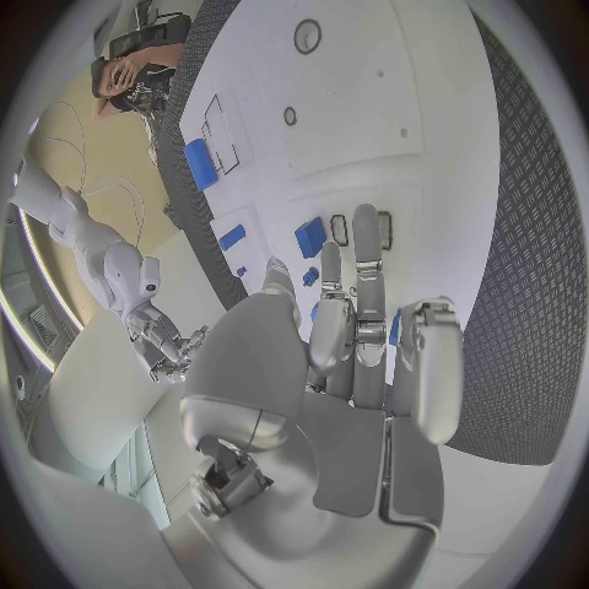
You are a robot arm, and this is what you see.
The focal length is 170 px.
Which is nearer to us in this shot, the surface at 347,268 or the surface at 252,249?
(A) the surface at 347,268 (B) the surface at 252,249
(A)
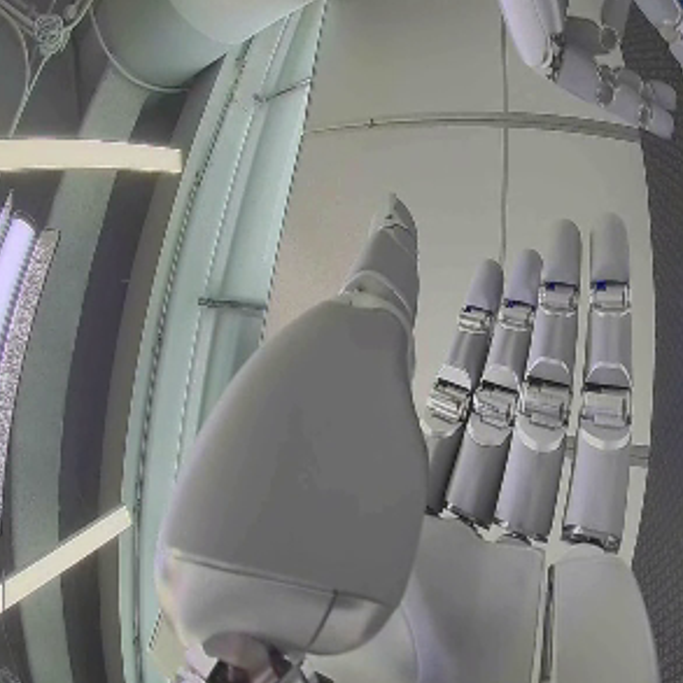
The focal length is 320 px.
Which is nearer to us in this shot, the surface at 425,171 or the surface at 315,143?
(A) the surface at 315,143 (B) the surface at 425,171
(B)
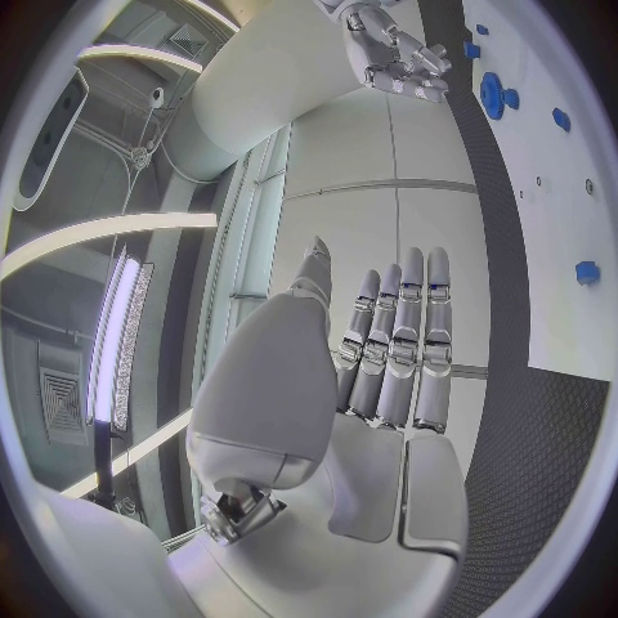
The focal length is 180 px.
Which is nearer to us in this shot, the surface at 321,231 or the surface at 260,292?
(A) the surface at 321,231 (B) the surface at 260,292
(A)
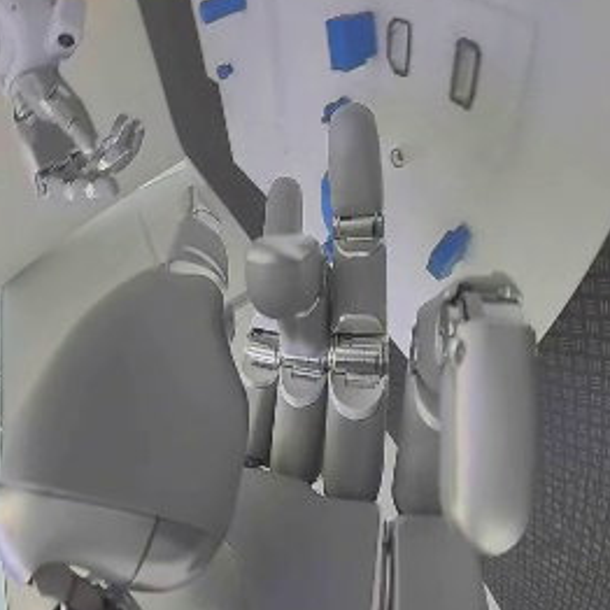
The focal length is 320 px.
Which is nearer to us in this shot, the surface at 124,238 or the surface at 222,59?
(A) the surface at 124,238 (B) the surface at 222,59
(B)
